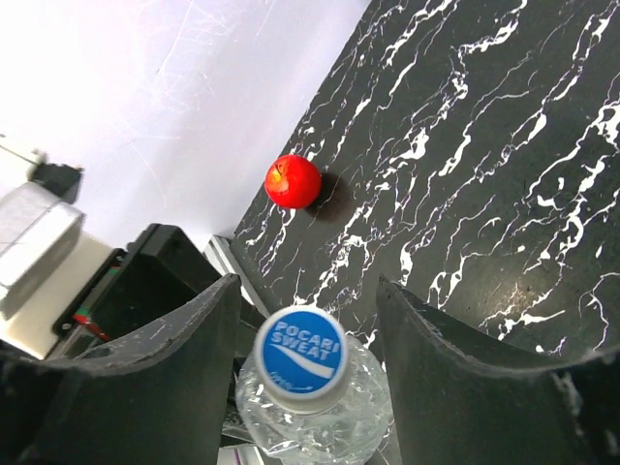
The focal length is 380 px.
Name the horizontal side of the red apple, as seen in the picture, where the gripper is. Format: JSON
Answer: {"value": "right"}
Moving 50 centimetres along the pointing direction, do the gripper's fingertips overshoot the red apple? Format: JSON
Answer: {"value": true}
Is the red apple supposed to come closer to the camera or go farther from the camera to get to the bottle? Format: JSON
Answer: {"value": "closer"}
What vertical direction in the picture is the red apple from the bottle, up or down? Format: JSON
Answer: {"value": "up"}
